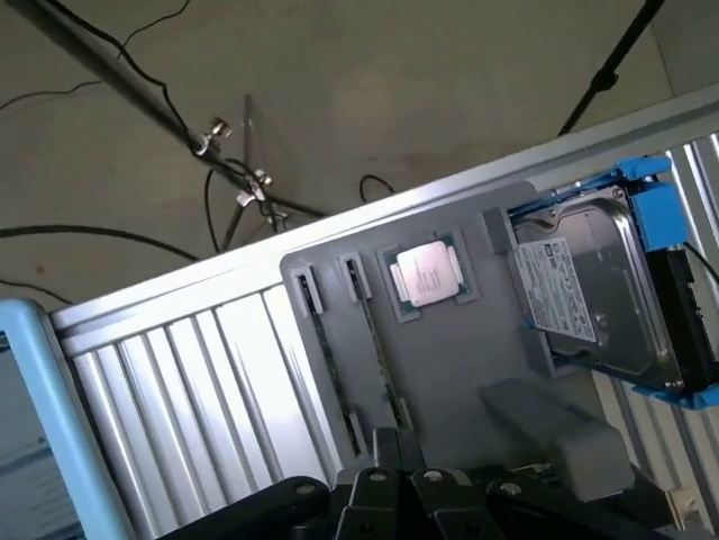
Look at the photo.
<question>Of point [671, 133] and point [74, 172], which lies nearer to the camera? Return JSON.</question>
<answer>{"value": "point [671, 133]"}</answer>
<question>camera distance: point [84, 259] less than point [185, 493]? Return JSON.</question>
<answer>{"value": false}</answer>
<question>Tell me if point [78, 340] is nearer to the camera than 200 mm. Return JSON.</question>
<answer>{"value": false}</answer>
<question>Point [180, 522] from point [78, 340], distance in millimetres? Return JSON.</question>
<answer>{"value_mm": 161}</answer>
<question>How far is point [166, 18] from where the picture was taken in millimetres? Return JSON.</question>
<answer>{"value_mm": 1192}</answer>
<question>How far is point [180, 522] from where the picture was taken in millimetres? Return JSON.</question>
<answer>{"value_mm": 339}</answer>
<question>Between point [84, 259] and point [166, 18], what's the distance in millimetres? Return JSON.</question>
<answer>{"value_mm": 688}</answer>
